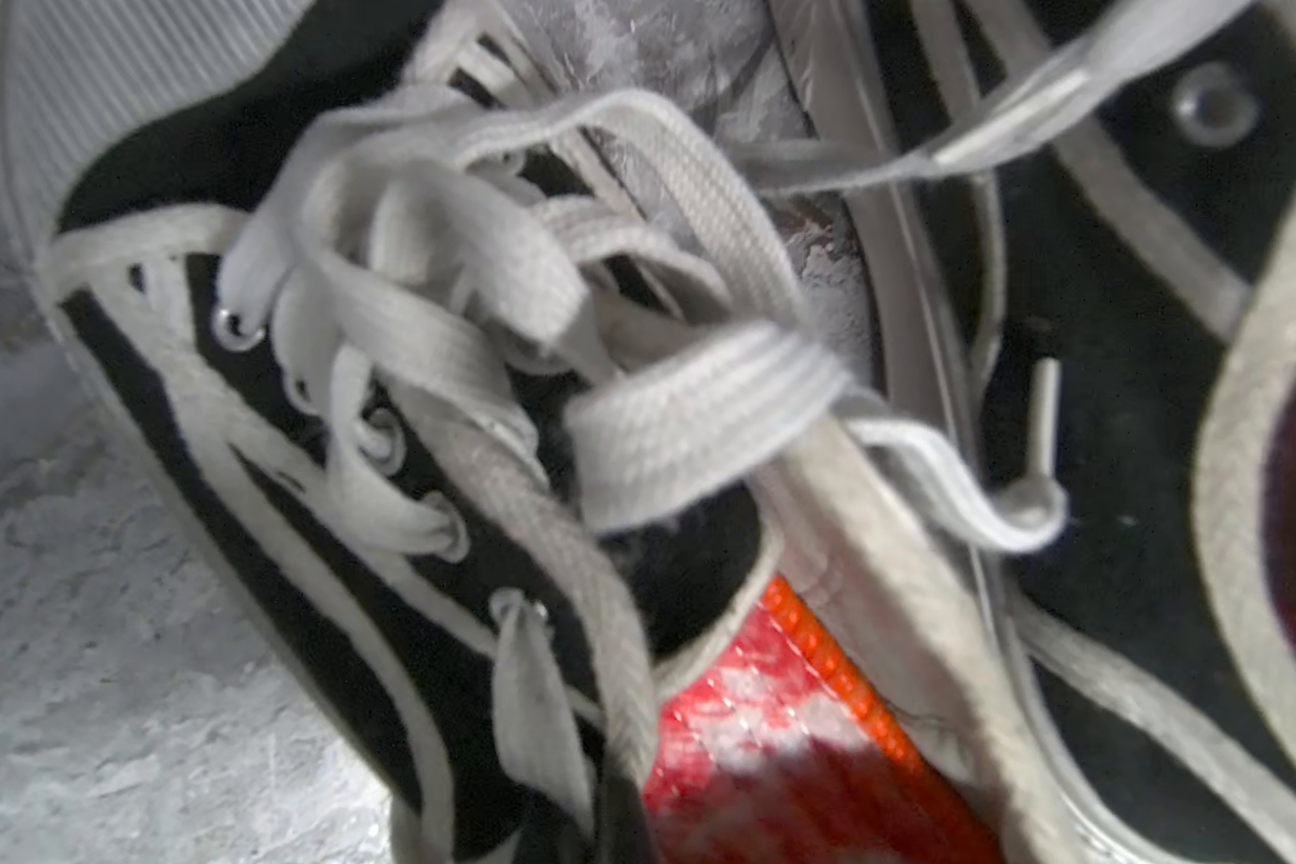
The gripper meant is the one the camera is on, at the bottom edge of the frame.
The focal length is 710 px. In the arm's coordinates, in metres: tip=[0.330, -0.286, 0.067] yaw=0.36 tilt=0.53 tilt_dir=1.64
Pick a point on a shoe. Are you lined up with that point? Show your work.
Shoe: at (1279, 147)
Going straight down, the gripper lands at: (550, 685)
Error right in the image ≈ 0.077 m
Error up in the image ≈ 0.080 m
Image right, in the arm's axes = (cos(yaw), sin(yaw)) = (cos(0.36), sin(0.36)) = (0.936, 0.352)
Image up, in the arm's axes = (-sin(yaw), cos(yaw)) = (-0.352, 0.936)
Move = error right · image right + error up · image up = 0.077 · (0.936, 0.352) + 0.080 · (-0.352, 0.936) = (0.044, 0.102) m
Goal = tip + move = (0.330, -0.286) + (0.044, 0.102) = (0.374, -0.184) m
Length of the move = √(0.044² + 0.102²) = 0.111 m
Lined up (within 0.02 m)? 0.111 ≥ 0.02, so no
